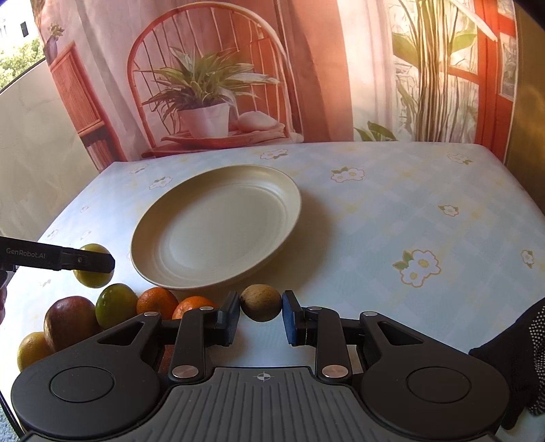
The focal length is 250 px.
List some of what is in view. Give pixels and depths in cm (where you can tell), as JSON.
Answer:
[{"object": "red-brown fruit", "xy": [70, 321], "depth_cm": 16.7}, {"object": "backdrop", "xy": [307, 68], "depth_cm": 40.2}, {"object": "small brown fruit", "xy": [261, 303], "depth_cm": 13.1}, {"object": "green citrus", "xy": [116, 304], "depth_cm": 18.7}, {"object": "cream plate", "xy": [218, 228], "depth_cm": 28.0}, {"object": "black dotted glove", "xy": [514, 357]}]

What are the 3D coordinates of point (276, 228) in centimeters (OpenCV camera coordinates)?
(1.5, -0.9, 25.6)

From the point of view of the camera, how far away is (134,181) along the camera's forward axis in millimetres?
451

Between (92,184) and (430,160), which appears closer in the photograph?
(430,160)

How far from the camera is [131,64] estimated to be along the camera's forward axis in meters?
0.449

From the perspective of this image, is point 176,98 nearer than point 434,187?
No

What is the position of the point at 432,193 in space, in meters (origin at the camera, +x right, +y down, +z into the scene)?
(0.203, -0.052, 0.250)

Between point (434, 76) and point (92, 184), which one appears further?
point (92, 184)

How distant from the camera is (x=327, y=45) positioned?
356mm

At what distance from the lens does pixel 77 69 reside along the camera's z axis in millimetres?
458

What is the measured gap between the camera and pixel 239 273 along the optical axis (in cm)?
19.8

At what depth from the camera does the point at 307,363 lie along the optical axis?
0.528 feet

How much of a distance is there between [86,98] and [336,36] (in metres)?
0.683

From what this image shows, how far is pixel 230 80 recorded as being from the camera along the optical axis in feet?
1.473

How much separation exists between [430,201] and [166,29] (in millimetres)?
577

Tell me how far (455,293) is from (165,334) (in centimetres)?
21.1

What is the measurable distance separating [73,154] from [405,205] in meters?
1.139

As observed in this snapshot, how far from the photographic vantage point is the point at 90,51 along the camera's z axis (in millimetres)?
418
